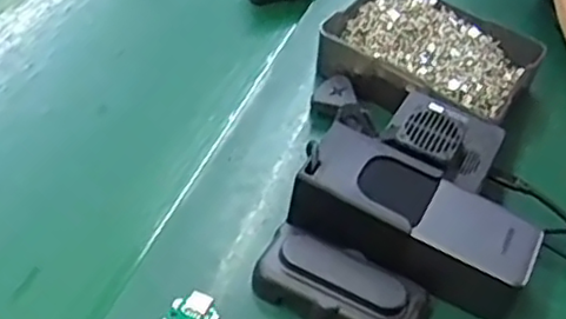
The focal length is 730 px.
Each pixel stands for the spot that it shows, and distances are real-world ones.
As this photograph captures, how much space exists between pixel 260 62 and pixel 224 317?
24.4 cm

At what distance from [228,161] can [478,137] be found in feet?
0.60

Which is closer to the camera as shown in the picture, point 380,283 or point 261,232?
point 380,283

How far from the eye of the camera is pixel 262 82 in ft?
1.97

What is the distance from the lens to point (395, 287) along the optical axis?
0.45m

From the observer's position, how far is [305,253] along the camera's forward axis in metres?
0.46

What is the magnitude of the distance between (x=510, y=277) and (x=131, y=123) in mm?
314

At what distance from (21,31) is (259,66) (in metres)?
0.21

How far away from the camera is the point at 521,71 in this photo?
2.032ft

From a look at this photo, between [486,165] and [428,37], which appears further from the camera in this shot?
[428,37]

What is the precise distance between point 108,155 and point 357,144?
7.72 inches

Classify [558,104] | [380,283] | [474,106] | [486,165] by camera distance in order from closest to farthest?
[380,283] → [486,165] → [474,106] → [558,104]

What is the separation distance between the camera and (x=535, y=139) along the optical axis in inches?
22.91

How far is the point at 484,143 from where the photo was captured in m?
0.51

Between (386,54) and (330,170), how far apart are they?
0.16 metres

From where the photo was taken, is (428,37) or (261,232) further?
(428,37)

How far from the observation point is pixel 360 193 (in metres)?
0.46

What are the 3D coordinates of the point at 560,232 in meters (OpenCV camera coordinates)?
(0.197, 0.053, 0.507)

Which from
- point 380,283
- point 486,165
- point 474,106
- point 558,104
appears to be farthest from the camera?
point 558,104

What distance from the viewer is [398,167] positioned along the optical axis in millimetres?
479

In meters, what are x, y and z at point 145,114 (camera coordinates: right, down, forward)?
(-0.108, -0.036, 0.597)

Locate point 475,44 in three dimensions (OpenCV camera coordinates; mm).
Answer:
(162, -97, 599)

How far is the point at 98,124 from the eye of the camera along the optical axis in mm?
586
